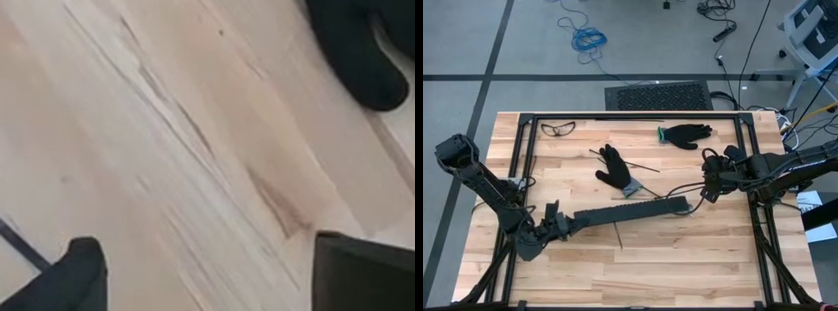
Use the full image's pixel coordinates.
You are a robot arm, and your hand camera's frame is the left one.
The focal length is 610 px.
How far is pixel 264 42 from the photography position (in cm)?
30.6

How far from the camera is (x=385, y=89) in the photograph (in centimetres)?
31.2

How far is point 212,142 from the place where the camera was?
0.936 feet

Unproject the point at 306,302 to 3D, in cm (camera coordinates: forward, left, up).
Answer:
(28.5, -4.4, -6.7)

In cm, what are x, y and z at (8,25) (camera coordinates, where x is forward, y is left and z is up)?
(26.4, 8.9, 5.8)

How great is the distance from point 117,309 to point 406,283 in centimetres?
19.3

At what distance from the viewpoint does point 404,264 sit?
0.083m

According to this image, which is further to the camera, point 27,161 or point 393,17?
point 393,17

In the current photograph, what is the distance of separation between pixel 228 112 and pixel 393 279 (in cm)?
21.3

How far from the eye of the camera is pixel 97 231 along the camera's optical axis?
0.259 metres

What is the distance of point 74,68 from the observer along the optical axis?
0.271m

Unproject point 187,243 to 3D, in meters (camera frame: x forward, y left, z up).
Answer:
(0.272, 0.009, -0.039)

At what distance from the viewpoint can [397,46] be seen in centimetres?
32.3

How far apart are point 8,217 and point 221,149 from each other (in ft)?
0.331

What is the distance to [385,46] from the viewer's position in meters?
0.325

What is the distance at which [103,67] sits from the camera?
10.84 inches

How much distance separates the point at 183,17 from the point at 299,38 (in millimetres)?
61

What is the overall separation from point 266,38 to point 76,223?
13.1 centimetres
